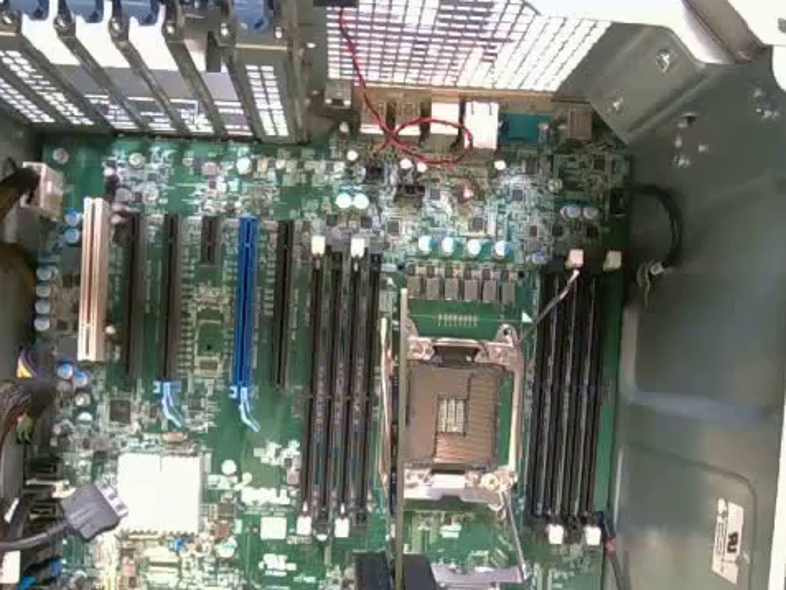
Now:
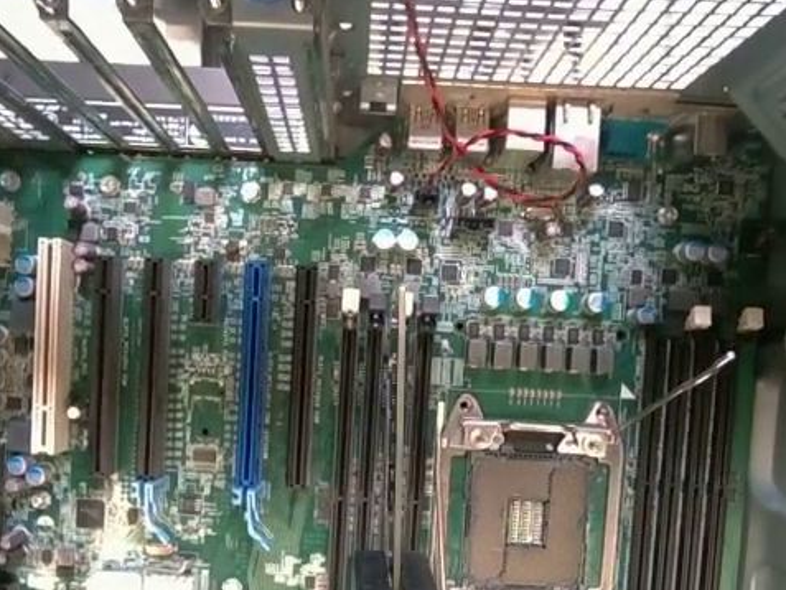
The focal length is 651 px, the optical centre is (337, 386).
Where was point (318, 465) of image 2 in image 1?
[294, 372]
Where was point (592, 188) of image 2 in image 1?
[497, 164]
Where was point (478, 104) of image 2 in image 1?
[411, 101]
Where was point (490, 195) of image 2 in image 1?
[421, 168]
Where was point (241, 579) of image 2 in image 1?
[235, 460]
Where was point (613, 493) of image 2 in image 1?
[517, 393]
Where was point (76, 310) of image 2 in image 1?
[111, 254]
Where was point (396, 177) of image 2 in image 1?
[352, 154]
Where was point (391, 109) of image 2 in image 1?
[347, 104]
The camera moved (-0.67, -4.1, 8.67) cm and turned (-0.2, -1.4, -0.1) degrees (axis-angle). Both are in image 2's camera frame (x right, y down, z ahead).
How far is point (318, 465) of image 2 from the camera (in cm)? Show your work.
Match in image 1: (294, 372)
Lens distortion: small
With the camera's turn undone = (294, 372) rotated by (0.2, 1.4, 0.1) degrees = (310, 370)
Disparity in y = 370 − 465 = -95 px
Pixels from centre = 370 − 386 = -16 px
Depth = (focal length × move down − pixels from centre × move ahead) ÷ disparity = (651 × (-4.1) − (-16) × 8.67) ÷ (-95) = (-2669.1 − (-138.72)) ÷ (-95) = -2530.38 ÷ (-95) = 26.6 cm
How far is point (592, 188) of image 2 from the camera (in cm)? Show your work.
Match in image 1: (497, 164)
Lens distortion: small
With the camera's turn undone = (497, 164) rotated by (0.2, 1.4, 0.1) degrees = (515, 160)
Disparity in x = 515 − 592 = -77 px
Pixels from centre = 515 − 337 = 178 px
Depth = (focal length × move right − pixels from centre × move ahead) ÷ disparity = (651 × (-0.67) − 178 × 8.67) ÷ (-77) = (-436.17 − 1543.26) ÷ (-77) = -1979.43 ÷ (-77) = 25.7 cm
